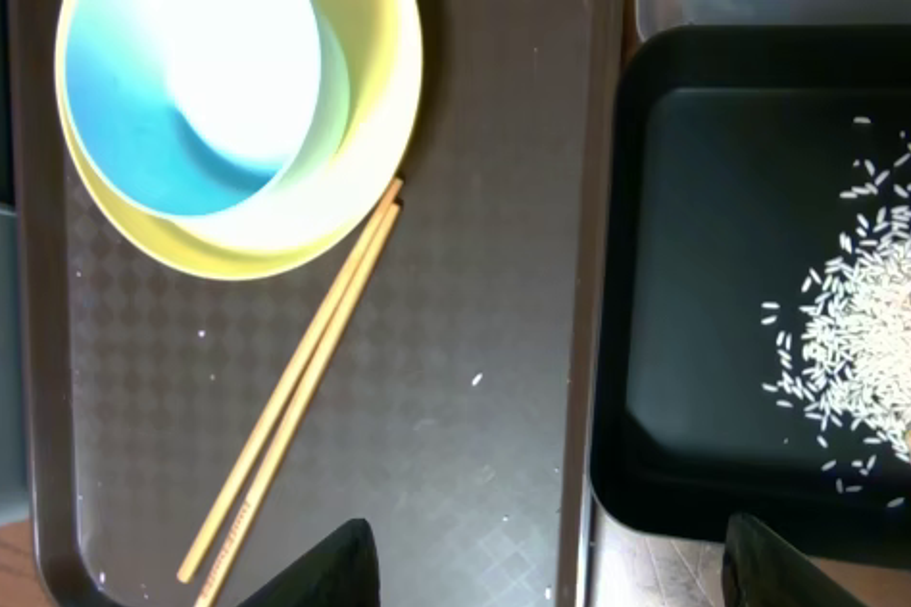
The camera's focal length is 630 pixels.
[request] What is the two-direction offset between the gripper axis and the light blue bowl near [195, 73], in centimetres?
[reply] Left 17 cm and up 7 cm
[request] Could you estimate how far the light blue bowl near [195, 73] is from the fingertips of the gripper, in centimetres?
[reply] 31 cm
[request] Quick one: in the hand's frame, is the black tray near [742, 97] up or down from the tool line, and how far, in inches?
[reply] Up 2 in
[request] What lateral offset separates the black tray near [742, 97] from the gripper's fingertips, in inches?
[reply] Right 3 in
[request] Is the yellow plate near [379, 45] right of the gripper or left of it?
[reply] Left
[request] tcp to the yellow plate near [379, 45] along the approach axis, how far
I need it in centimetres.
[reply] 23 cm
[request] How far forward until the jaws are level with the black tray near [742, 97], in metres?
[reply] 0.20 m
